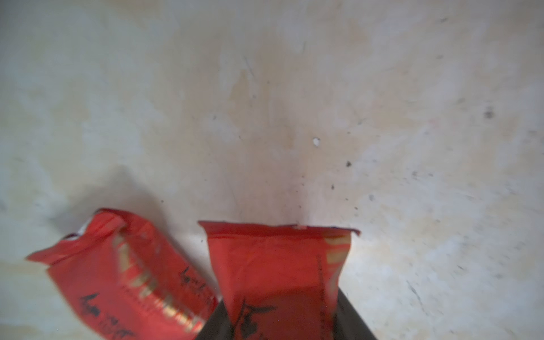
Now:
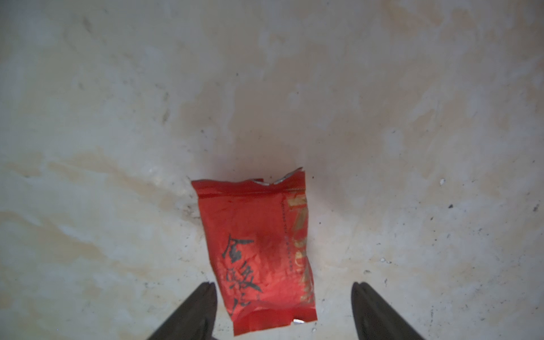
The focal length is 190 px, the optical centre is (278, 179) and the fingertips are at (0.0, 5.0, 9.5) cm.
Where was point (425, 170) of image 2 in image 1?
[285, 139]
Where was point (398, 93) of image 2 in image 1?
[189, 75]
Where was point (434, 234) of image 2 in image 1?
[350, 202]
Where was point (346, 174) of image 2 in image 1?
[194, 183]
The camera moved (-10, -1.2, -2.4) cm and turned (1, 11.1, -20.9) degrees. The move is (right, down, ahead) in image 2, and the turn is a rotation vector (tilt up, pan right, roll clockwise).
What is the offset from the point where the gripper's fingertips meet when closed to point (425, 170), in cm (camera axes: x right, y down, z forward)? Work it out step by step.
Match in image 1: (285, 139)
Lens distortion: small
Corrected for the turn = (285, 139) rotated by (-1, -11.1, 20.9) degrees = (262, 141)
Parallax in x = 262 − 425 = -163 px
Pixels from centre = 262 − 278 = -16 px
Depth = (focal length × move right − pixels from centre × move ahead) / parallax = (190 × (-10) − (-16) × (-2.4)) / (-163) = (-1900 − 38.4) / (-163) = -1938.4 / (-163) = 11.9 cm
Right of the camera = (x − centre x) × depth / focal length = (425 − 278) × 11.9 / 190 = 9.2 cm
Down from the camera = (y − centre y) × depth / focal length = (170 − 179) × 11.9 / 190 = -0.6 cm
Offset = (right, down, depth) − fingertips = (9.2, -0.6, 11.9) − (0.0, 5.0, 9.5) = (9.2, -5.6, 2.4) cm
Between the fingers? no
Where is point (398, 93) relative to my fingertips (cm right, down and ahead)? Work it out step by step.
Match in image 1: (189, 75)
Lens distortion: small
Corrected for the turn = (189, 75) rotated by (-1, -11.1, 20.9) degrees = (190, 36)
Parallax in x = 190 − 398 = -208 px
Pixels from centre = 190 − 278 = -88 px
Depth = (focal length × move right − pixels from centre × move ahead) / parallax = (190 × (-10) − (-88) × (-2.4)) / (-208) = (-1900 − 211.2) / (-208) = -2111.2 / (-208) = 10.1 cm
Right of the camera ≈ 6.4 cm
Down from the camera ≈ -4.3 cm
Offset = (right, down, depth) − fingertips = (6.4, -4.3, 10.1) − (0.0, 5.0, 9.5) = (6.4, -9.3, 0.6) cm
Between the fingers? no
